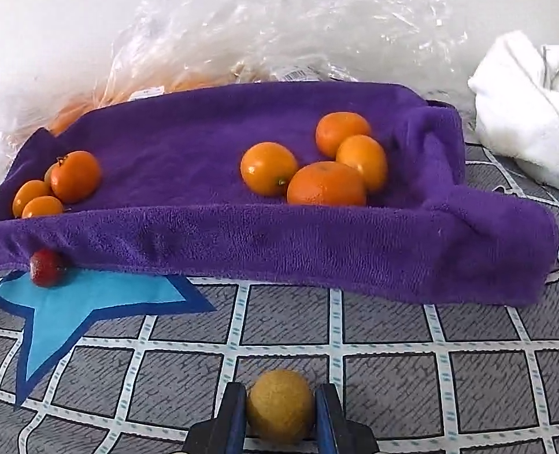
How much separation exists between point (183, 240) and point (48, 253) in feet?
0.30

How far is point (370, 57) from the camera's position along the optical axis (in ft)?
1.20

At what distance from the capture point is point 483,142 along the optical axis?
0.843 ft

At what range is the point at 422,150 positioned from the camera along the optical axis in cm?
20.2

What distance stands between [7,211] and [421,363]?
0.31 meters

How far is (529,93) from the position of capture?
0.21m

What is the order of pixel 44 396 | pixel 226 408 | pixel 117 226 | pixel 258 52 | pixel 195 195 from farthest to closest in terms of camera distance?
1. pixel 258 52
2. pixel 195 195
3. pixel 117 226
4. pixel 44 396
5. pixel 226 408

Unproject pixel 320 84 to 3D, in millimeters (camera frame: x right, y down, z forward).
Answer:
(36, -131, 305)

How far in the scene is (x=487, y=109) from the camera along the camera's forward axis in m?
0.26

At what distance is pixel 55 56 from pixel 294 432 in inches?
23.37

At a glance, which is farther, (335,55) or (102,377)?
(335,55)

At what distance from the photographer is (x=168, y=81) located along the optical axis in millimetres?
379

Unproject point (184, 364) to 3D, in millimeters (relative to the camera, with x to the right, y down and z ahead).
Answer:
(-39, 55, 134)

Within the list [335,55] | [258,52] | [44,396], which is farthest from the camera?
[258,52]

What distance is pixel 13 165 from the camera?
0.26m

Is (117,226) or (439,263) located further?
(117,226)

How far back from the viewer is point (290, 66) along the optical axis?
1.116ft

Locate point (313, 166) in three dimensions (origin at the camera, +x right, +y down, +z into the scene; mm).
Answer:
(18, -32, 185)

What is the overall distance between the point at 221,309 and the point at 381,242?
0.08m

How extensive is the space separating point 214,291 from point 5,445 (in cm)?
12.9

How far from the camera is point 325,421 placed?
0.09 m

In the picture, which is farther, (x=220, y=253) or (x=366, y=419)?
(x=220, y=253)

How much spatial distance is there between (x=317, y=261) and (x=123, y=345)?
9.6 centimetres
